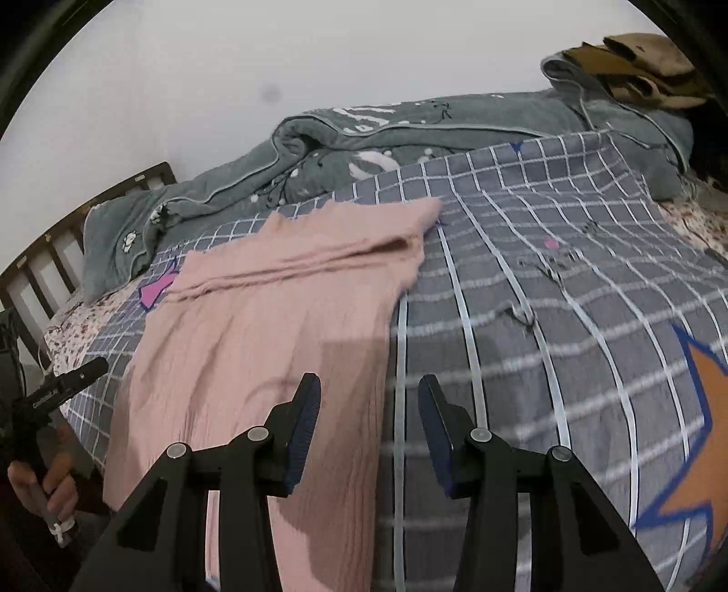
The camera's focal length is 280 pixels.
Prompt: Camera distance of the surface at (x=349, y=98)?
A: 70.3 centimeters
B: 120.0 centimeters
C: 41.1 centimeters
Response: A

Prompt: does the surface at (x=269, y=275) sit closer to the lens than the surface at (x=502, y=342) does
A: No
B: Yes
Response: A

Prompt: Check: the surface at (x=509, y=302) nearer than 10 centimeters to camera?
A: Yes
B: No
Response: B

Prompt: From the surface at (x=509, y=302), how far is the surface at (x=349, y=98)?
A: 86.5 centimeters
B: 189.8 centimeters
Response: A

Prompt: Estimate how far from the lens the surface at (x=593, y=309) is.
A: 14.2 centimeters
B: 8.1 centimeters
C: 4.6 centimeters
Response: A

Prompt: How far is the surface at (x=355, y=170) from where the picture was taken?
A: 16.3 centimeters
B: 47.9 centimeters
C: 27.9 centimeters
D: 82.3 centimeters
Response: B

